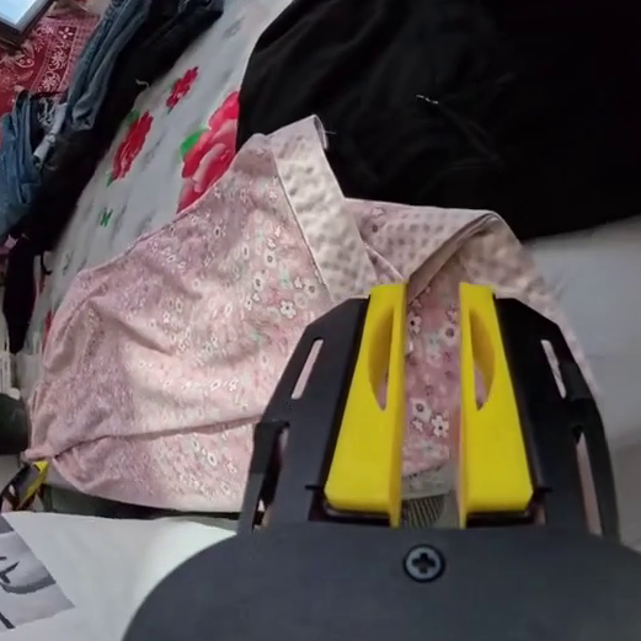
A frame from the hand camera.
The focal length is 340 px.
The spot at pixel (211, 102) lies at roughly four hundred four millimetres from the camera.
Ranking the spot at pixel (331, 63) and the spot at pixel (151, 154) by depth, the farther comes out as the spot at pixel (151, 154).
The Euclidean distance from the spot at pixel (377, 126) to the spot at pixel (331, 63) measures ninety-six millimetres.
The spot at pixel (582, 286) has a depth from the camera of one hundred forty-nine millimetres.
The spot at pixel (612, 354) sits one hundred thirty-nine millimetres from the camera.
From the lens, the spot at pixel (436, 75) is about one hundred ninety-nine millimetres away.
